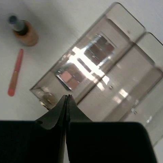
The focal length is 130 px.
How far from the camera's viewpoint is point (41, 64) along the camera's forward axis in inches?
11.52

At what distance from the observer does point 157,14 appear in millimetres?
316

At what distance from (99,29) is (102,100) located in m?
0.162

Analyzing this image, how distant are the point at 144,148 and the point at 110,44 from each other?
11.65 inches

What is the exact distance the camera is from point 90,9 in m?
0.302

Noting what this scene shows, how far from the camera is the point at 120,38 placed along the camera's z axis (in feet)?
1.007

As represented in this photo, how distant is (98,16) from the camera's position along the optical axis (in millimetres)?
304

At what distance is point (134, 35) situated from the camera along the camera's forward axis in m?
0.310

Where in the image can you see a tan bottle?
(25, 34)

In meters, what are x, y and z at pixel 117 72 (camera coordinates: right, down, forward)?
(0.082, -0.021, 0.307)

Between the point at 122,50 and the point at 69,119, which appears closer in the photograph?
the point at 69,119

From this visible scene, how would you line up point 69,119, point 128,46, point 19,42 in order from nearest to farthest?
1. point 69,119
2. point 19,42
3. point 128,46

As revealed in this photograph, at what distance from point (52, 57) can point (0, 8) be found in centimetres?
15.9

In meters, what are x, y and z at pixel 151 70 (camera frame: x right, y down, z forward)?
(0.159, -0.026, 0.314)

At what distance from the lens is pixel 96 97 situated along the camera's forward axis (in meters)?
0.303

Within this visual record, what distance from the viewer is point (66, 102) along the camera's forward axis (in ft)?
0.386

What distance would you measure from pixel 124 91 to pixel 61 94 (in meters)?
0.144

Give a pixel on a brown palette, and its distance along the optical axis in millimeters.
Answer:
(83, 63), 300 millimeters

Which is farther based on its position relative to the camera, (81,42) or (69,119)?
(81,42)
